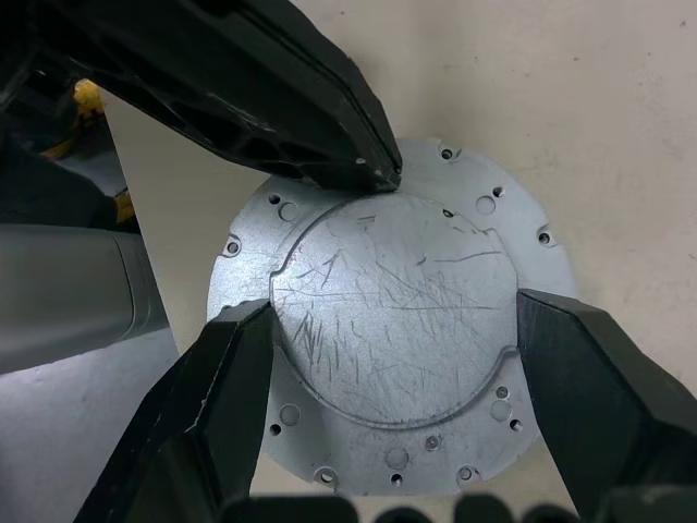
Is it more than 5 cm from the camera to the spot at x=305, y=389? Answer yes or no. yes
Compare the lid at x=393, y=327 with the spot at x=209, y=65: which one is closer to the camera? the spot at x=209, y=65
